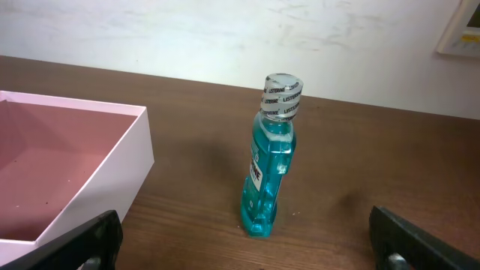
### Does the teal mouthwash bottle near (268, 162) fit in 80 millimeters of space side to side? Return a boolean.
true

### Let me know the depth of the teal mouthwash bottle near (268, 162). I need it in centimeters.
21.1 centimeters

